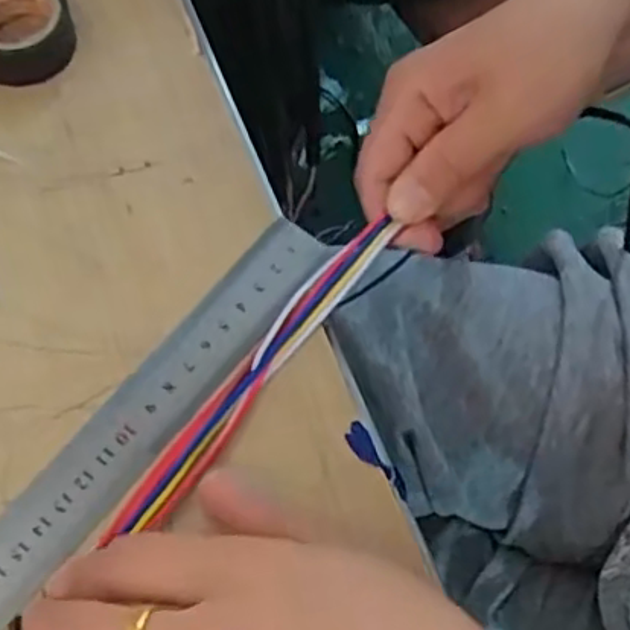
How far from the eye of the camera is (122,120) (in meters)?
0.33

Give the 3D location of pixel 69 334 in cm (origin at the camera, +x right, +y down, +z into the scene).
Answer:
(-8.7, 0.7, 29.2)

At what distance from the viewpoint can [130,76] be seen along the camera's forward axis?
0.34m

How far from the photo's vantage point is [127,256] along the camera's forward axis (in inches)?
12.06

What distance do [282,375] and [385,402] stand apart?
0.12 meters

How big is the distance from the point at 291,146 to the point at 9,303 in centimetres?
58.3

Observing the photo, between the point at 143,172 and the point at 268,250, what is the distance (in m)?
0.06

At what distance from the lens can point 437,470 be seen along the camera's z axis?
1.371ft

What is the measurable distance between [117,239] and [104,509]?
10.1 cm

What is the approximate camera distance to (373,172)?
0.32 m

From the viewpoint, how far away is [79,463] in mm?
269

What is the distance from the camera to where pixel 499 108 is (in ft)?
1.00

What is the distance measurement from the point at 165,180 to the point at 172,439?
10.2 cm

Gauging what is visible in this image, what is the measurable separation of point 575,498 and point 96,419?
257 mm

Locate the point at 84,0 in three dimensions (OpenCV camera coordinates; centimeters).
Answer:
(-9.5, -12.8, 35.2)

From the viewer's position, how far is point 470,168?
314 millimetres

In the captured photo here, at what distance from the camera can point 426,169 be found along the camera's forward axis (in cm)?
31.5

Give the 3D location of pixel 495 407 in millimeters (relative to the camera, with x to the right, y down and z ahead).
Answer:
(89, 47, 428)
